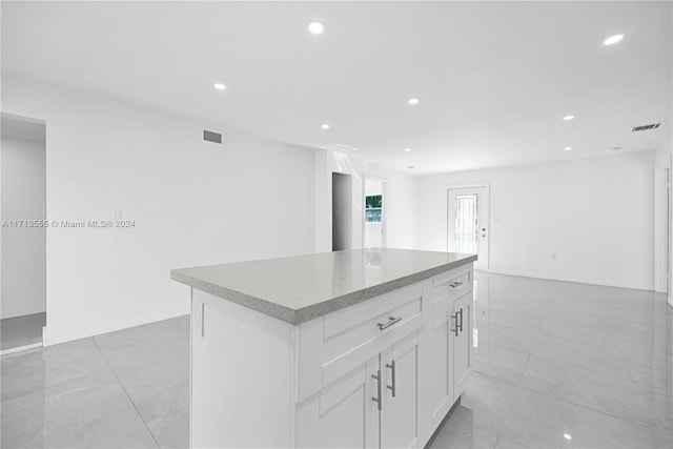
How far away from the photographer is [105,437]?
162cm

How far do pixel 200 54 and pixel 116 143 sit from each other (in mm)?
1695

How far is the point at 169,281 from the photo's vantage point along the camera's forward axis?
12.0 ft

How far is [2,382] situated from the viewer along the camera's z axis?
218 cm

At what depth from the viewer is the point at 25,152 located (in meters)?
3.70

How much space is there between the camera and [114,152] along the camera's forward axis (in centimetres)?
326

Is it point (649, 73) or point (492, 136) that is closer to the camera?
point (649, 73)

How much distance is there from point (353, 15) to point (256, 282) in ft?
5.87

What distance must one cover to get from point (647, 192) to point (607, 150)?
101 cm

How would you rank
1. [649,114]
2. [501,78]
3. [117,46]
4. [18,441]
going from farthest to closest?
[649,114], [501,78], [117,46], [18,441]

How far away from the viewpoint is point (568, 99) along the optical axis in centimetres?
315

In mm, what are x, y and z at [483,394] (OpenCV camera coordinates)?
(1006, 1168, 2047)

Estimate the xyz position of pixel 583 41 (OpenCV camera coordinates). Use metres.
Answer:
(1.77, -1.32, 2.15)

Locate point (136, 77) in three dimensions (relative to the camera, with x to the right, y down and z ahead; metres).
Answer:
(-1.84, -1.35, 2.74)

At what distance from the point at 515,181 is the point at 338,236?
4138 mm

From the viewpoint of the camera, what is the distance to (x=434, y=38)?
2.14 metres

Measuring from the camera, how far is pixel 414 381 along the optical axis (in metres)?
1.36

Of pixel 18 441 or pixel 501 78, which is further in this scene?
pixel 501 78

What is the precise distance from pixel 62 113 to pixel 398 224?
6.25m

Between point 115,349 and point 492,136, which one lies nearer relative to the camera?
point 115,349

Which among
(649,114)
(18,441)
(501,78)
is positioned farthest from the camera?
(649,114)

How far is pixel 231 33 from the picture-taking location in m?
2.09

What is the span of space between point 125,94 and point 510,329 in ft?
15.7
